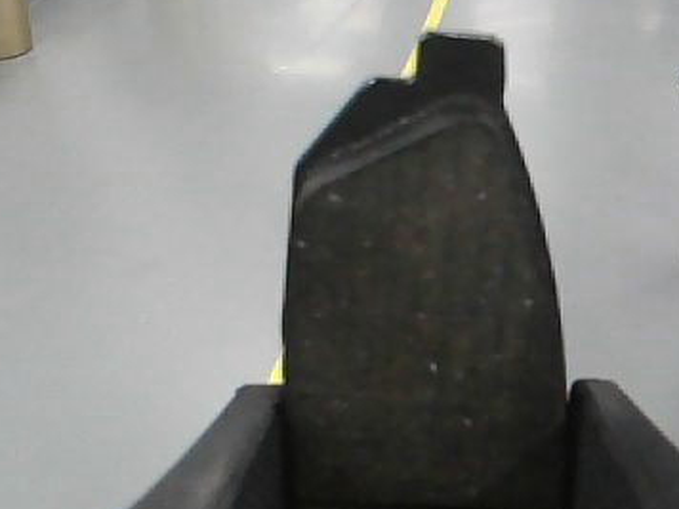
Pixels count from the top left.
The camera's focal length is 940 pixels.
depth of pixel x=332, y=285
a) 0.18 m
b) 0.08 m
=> a
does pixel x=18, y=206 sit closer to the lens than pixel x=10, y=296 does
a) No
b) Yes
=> a
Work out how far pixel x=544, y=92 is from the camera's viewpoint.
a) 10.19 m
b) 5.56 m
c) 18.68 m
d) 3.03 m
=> d
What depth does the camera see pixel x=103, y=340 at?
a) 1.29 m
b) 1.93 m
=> b
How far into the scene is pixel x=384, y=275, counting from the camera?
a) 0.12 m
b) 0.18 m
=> b
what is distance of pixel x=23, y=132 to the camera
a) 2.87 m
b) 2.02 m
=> a
